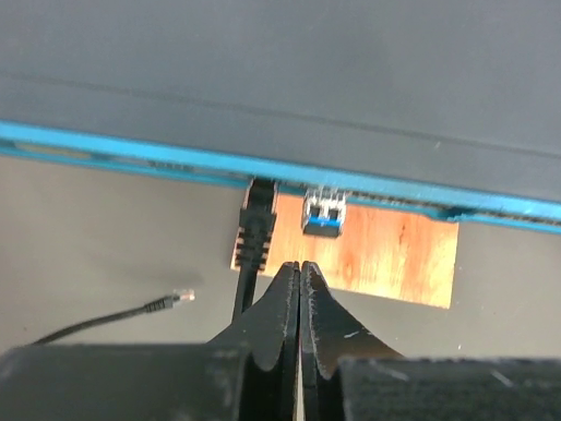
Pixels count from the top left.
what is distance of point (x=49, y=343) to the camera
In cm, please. about 40.0 cm
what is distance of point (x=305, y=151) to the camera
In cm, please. about 13.6 cm
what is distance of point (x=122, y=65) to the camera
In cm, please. about 13.7 cm
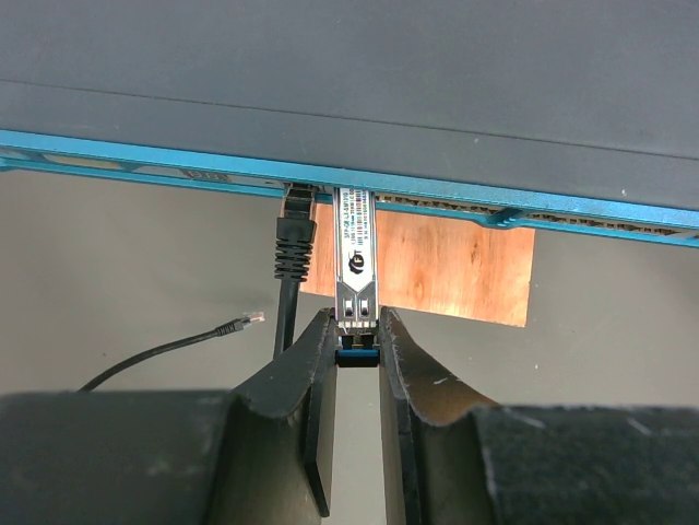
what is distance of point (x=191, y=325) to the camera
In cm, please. about 41.5 cm
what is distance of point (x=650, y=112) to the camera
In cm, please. about 13.1 cm
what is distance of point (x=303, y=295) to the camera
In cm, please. about 41.9 cm
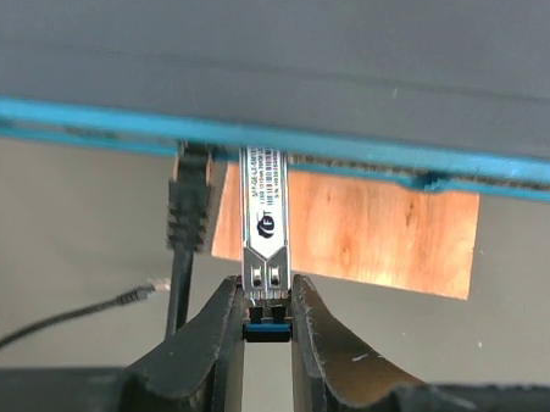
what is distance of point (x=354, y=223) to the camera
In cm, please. about 41.5 cm
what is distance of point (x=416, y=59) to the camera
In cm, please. about 12.8 cm
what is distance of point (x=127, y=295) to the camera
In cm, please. about 40.8 cm
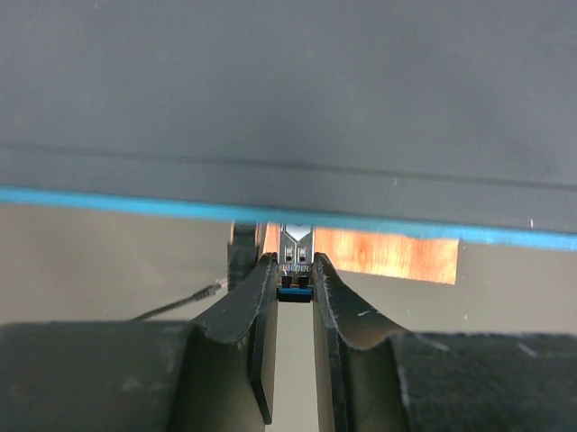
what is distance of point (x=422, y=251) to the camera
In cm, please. about 40.4 cm
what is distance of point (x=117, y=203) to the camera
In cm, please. about 12.6 cm
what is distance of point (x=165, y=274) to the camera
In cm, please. about 42.0 cm
